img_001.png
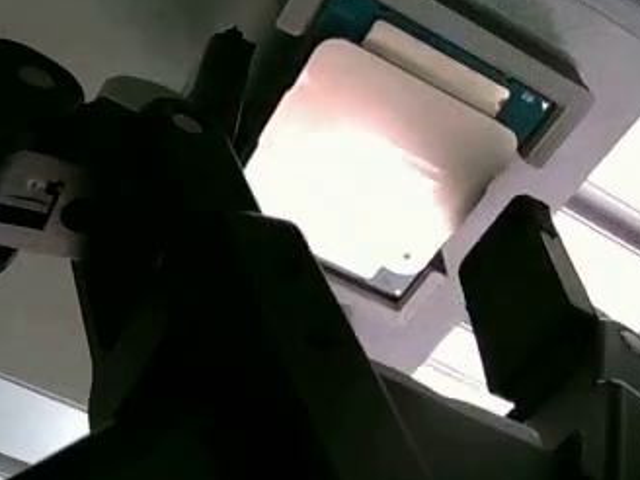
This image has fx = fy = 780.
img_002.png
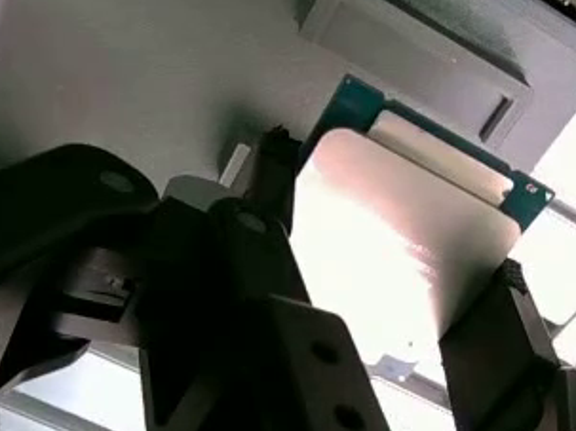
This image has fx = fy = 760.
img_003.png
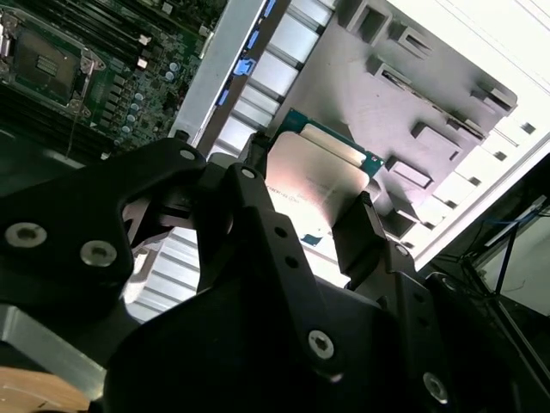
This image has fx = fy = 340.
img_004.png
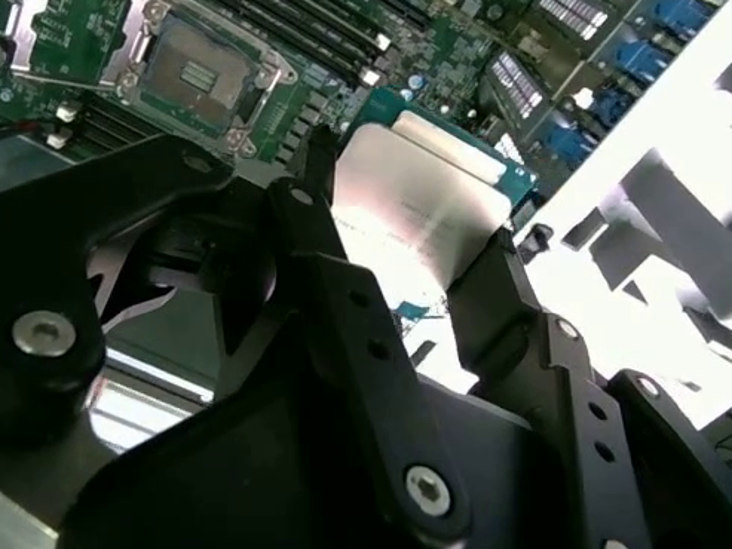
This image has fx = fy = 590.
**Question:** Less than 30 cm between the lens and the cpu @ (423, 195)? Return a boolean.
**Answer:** True

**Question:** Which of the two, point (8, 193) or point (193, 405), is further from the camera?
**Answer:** Point (193, 405).

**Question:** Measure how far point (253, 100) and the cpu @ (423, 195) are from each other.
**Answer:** About 23.1 cm.

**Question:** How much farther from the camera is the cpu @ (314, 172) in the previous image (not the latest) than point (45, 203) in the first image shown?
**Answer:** 4.0 cm.

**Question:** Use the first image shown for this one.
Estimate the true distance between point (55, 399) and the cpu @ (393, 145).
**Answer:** About 12.4 cm.

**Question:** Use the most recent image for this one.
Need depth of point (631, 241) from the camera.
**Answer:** About 40.8 cm.

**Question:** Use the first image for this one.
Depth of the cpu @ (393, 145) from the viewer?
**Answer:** About 14.4 cm.

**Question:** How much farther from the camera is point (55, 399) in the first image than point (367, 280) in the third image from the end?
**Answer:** 6.0 cm.

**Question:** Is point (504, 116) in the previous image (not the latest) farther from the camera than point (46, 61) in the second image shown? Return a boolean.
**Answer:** True

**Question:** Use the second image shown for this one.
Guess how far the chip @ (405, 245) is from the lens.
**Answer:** About 14.7 cm.

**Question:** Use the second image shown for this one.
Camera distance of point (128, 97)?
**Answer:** About 20.3 cm.

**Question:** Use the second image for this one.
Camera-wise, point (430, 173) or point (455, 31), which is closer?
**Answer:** Point (430, 173).

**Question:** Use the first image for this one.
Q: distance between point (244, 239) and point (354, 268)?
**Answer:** About 7.1 cm.

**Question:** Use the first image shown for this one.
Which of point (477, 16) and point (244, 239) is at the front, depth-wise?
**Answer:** Point (244, 239).

